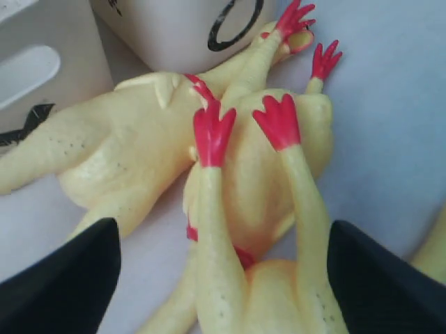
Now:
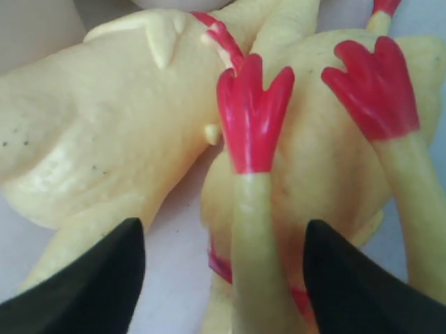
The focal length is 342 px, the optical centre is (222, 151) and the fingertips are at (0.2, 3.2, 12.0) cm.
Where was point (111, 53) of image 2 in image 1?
[133, 97]
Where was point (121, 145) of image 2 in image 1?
[135, 153]
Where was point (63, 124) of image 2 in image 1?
[103, 136]
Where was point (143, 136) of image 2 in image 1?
[149, 148]
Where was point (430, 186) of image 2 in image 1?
[304, 173]
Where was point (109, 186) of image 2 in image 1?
[126, 179]
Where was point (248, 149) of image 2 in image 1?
[209, 153]
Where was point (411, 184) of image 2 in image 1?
[295, 172]
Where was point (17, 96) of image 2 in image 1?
[80, 119]
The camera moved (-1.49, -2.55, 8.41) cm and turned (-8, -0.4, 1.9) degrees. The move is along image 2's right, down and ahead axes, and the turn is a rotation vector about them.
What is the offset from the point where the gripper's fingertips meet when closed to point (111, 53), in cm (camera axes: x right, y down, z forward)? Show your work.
Match in image 1: (133, 97)
Lens distortion: small
Without the rotation = (133, 97) rotated by (8, 0.4, -1.9) degrees = (130, 50)
Shift in x = 130 − 111 = 19 px
Pixels from centre = 130 − 222 = -92 px
Depth = (focal length × move right − pixels from centre × move ahead) / shift = (342 × (-1.49) − (-92) × 8.41) / 19 = (-509.58 − (-773.72)) / 19 = 264.14 / 19 = 13.9 cm
Right of the camera = (x − centre x) × depth / focal length = (111 − 222) × 13.9 / 342 = -4.5 cm
Down from the camera = (y − centre y) × depth / focal length = (53 − 151) × 13.9 / 342 = -4.0 cm
Offset = (right, down, depth) − fingertips = (-4.5, -4.0, 13.9) − (0.2, 3.2, 12.0) = (-4.7, -7.2, 1.9) cm
Would closing now pinch that exact spot? no
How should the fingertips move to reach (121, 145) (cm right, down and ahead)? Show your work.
Match in image 1: (135, 153)
Lens distortion: small
Without the rotation = (135, 153) rotated by (8, 0.4, -1.9) degrees = (136, 108)
Shift in y = 108 − 145 = -37 px
Pixels from centre = 108 − 151 = -43 px
Depth = (focal length × move down − pixels from centre × move ahead) / shift = (342 × (-2.55) − (-43) × 8.41) / (-37) = (-872.1 − (-361.63)) / (-37) = -510.47 / (-37) = 13.8 cm
Right of the camera = (x − centre x) × depth / focal length = (121 − 222) × 13.8 / 342 = -4.1 cm
Down from the camera = (y − centre y) × depth / focal length = (145 − 151) × 13.8 / 342 = -0.2 cm
Offset = (right, down, depth) − fingertips = (-4.1, -0.2, 13.8) − (0.2, 3.2, 12.0) = (-4.3, -3.4, 1.8) cm
Would closing now pinch that exact spot? no
